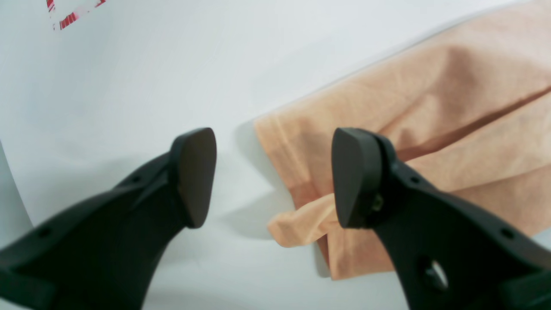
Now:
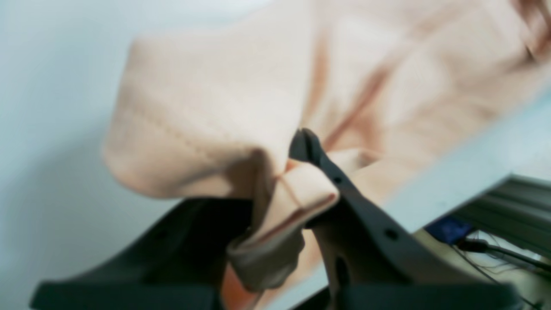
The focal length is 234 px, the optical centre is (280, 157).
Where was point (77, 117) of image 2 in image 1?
[254, 106]
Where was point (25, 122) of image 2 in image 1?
[213, 104]
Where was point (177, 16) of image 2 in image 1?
[367, 12]
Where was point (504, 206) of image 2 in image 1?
out of view
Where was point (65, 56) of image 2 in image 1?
[255, 49]
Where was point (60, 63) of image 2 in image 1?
[250, 55]
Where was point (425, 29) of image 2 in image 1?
out of view
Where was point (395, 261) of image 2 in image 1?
on the gripper
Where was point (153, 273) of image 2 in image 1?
on the gripper
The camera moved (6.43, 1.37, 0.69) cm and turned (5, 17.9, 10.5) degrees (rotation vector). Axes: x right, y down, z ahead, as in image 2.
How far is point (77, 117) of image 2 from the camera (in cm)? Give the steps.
Same point in image 1: (254, 106)
Lens distortion: small
Corrected for the turn = (254, 106) rotated by (-5, -17.9, -10.5) degrees = (168, 136)
Parallax in x = 168 - 77 = 91 px
Pixels from centre = 168 - 280 = -112 px
Depth = (focal length * move right - pixels from centre * move ahead) / parallax = (234 * 6.43 - (-112) * 0.69) / 91 = (1504.62 - (-77.28)) / 91 = 1581.9 / 91 = 17.4 cm
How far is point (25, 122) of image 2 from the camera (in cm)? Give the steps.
Same point in image 1: (213, 104)
Lens distortion: too large to triangulate
Depth: about 16.6 cm
